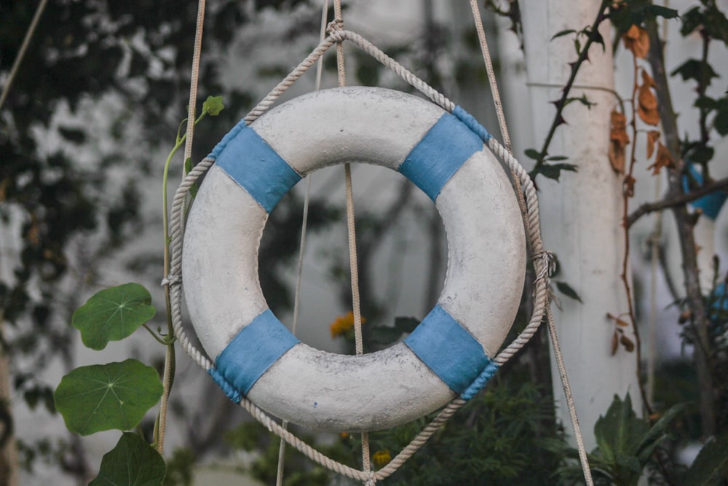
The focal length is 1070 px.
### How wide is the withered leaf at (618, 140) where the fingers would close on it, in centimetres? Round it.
3cm.

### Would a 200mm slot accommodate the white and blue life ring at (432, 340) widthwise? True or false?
False.

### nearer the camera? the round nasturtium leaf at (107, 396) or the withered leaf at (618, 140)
The round nasturtium leaf.

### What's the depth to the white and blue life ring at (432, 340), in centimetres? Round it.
123cm.

